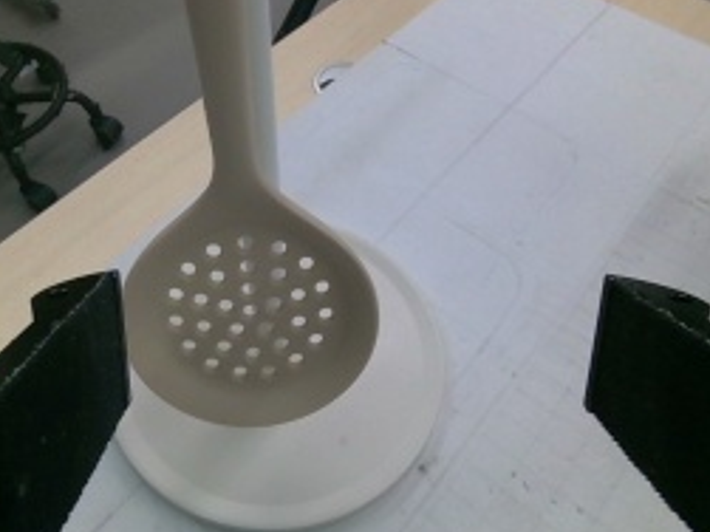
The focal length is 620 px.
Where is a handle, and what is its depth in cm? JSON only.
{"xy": [233, 55], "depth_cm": 18.5}
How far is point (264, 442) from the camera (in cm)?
35.0
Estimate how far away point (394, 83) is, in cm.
53.0
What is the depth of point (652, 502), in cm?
34.5
